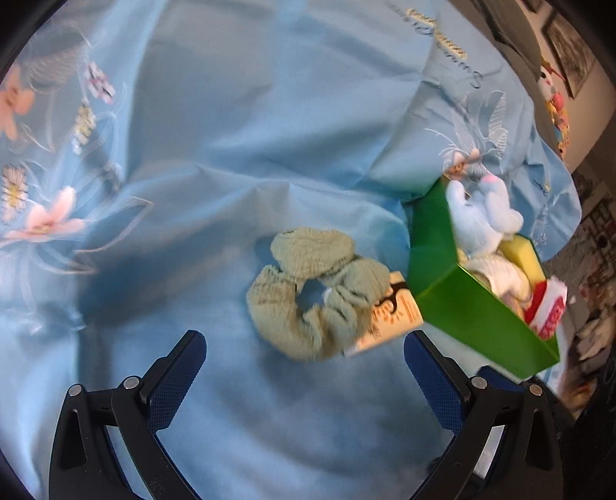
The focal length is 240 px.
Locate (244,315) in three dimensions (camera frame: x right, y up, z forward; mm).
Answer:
(-42, -36, 155)

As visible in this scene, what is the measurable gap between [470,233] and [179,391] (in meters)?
0.252

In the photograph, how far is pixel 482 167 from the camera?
10.44 inches

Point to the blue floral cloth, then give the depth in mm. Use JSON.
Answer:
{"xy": [216, 162], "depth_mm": 209}

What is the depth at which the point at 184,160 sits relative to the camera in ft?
0.639

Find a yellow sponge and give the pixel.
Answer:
[525, 255]

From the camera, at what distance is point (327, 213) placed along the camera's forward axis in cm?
22.5

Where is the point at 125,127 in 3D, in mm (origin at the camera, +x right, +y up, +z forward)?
(-158, 118, 137)

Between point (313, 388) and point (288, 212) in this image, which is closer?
point (313, 388)

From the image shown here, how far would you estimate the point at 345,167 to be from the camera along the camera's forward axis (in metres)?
0.243

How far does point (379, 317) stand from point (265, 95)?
213mm

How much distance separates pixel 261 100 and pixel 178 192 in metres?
0.112

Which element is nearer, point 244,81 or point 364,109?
point 244,81

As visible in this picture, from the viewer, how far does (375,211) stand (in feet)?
0.776

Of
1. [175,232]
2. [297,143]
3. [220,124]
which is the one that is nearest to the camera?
[175,232]

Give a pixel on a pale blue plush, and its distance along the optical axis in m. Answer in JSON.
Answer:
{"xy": [482, 214], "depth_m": 0.181}

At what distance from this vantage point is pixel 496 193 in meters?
0.184

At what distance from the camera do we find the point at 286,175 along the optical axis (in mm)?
237

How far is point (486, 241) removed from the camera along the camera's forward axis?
18.3 centimetres

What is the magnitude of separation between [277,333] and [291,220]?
0.111m
